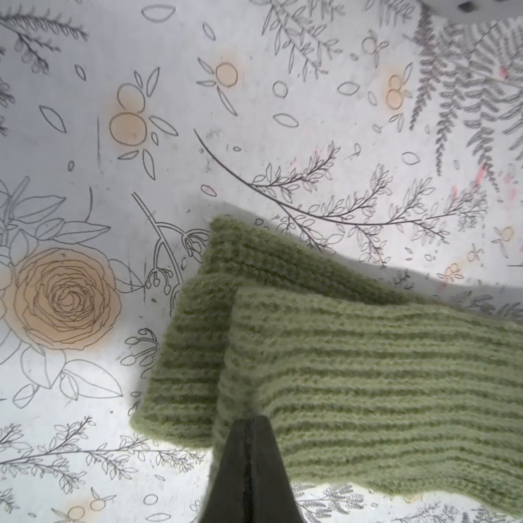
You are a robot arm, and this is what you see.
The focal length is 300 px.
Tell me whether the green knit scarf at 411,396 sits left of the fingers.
No
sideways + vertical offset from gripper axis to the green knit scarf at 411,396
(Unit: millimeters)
Right 79 millimeters, then down 30 millimeters
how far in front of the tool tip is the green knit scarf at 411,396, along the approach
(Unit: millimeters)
Approx. 37 millimeters
